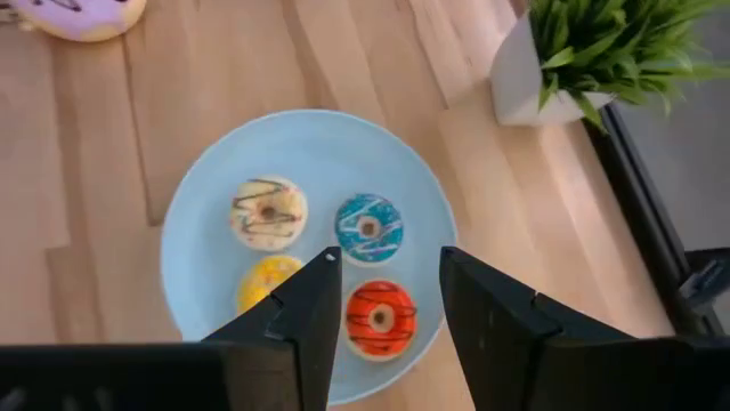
Find the gripper displacement, left-right and up-down in the camera view, that aligns it with the red donut @ (380, 316).
left: 0.0 cm and down: 9.0 cm
remaining TCP advance to the red donut @ (380, 316)?
9.6 cm
